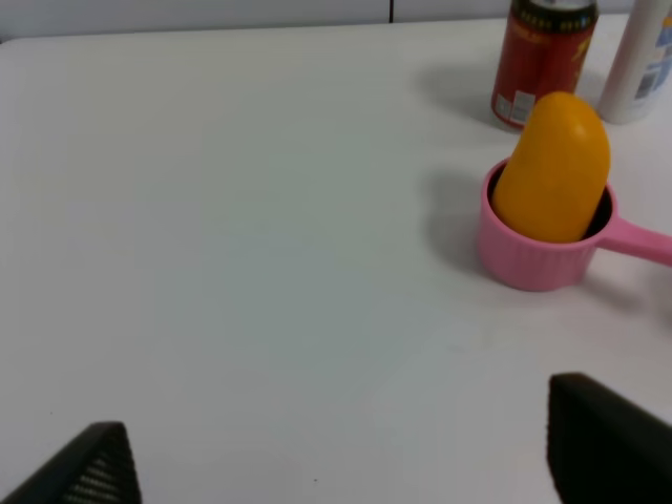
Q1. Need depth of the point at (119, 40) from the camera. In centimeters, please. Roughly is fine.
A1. I'd estimate 66 centimeters.

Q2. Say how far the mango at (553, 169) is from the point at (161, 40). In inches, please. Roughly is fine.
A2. About 17 inches, straight-line.

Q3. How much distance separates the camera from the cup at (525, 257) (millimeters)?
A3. Approximately 428 millimeters.

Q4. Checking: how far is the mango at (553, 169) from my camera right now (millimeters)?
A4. The mango at (553, 169) sits about 396 millimeters away.

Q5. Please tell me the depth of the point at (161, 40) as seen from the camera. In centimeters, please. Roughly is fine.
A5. Around 66 centimeters.

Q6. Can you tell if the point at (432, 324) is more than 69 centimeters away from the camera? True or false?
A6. false

